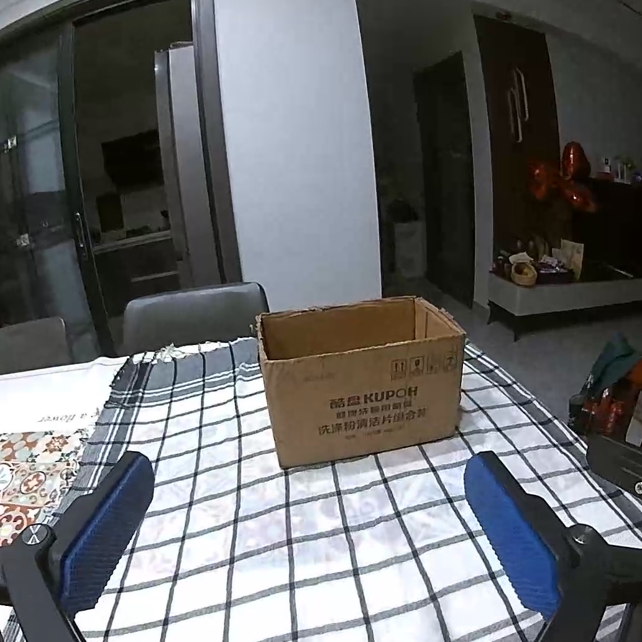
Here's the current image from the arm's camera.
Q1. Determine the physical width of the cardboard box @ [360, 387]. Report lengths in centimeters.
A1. About 22.7 cm

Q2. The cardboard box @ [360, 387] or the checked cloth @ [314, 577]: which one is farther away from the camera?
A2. The cardboard box

